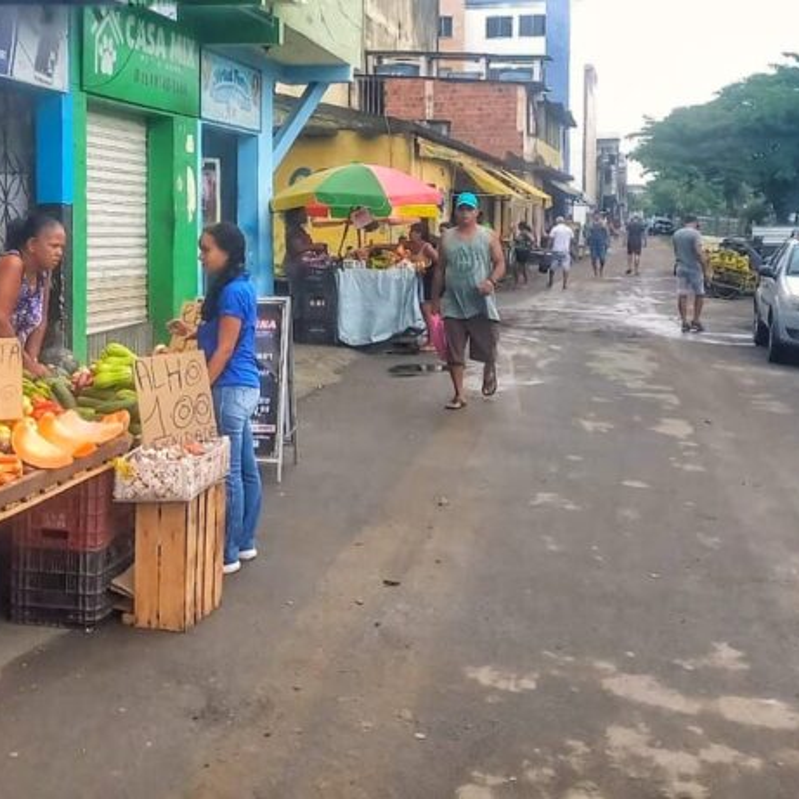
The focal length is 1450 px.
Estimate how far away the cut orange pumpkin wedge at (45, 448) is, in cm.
585.9
